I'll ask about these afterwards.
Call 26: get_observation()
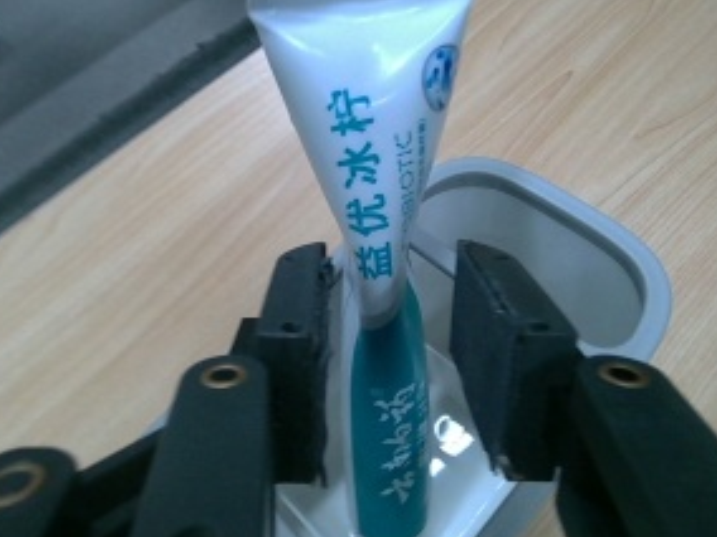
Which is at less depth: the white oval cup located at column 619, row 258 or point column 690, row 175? The white oval cup located at column 619, row 258.
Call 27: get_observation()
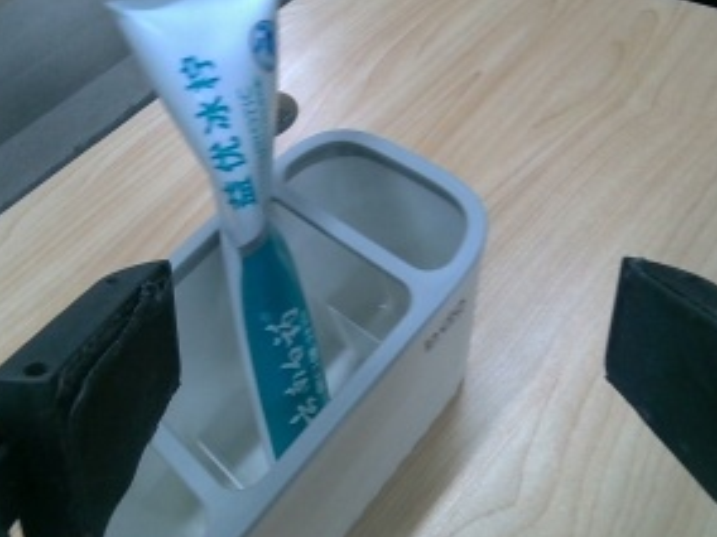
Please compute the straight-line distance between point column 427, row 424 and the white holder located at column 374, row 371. 103 mm.
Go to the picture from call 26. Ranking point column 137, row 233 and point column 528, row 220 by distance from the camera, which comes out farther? Point column 137, row 233.
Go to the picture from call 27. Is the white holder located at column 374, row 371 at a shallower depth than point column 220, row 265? Yes.
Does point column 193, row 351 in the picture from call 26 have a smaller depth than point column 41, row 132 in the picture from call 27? Yes.
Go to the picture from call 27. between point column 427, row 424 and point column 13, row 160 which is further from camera Point column 13, row 160.
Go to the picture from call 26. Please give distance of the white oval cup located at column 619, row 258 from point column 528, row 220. 28 mm.
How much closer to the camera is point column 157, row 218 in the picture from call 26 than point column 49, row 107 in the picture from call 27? 1083 mm.
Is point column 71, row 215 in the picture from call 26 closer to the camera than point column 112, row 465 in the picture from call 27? No.
